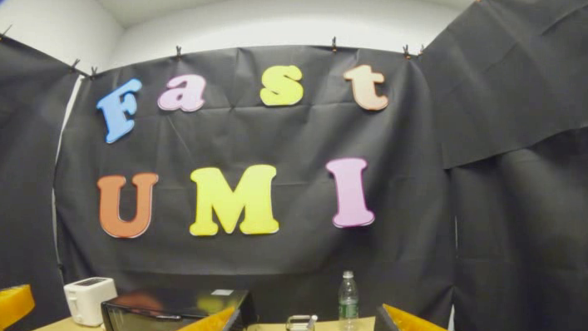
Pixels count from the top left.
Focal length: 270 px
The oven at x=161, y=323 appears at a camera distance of 0.432 metres.
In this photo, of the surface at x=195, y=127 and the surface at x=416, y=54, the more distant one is the surface at x=416, y=54.
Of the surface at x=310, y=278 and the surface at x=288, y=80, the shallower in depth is the surface at x=310, y=278.
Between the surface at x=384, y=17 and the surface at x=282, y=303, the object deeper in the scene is the surface at x=384, y=17.
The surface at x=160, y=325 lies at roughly 0.432 metres from the camera.
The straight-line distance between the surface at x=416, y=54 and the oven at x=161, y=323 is 1.931 metres.
